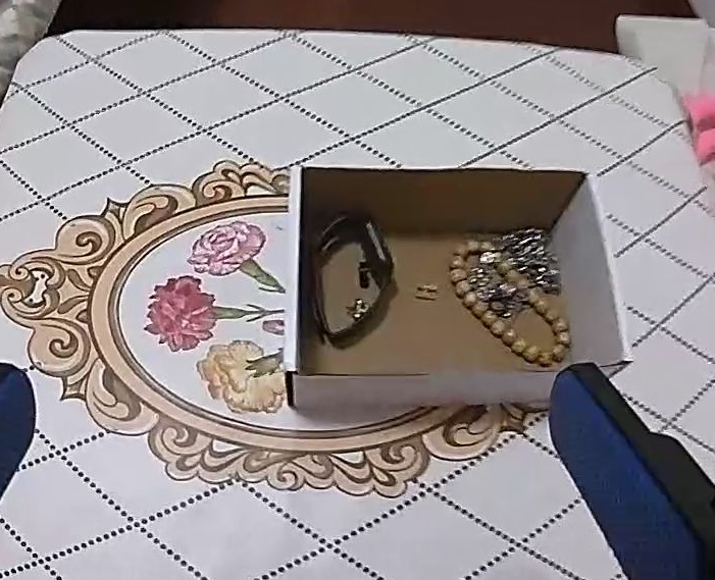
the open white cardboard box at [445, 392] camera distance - 13.0 in
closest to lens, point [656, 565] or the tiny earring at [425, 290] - point [656, 565]
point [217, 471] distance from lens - 13.2 in
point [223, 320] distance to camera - 14.6 in
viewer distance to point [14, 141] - 16.0 in
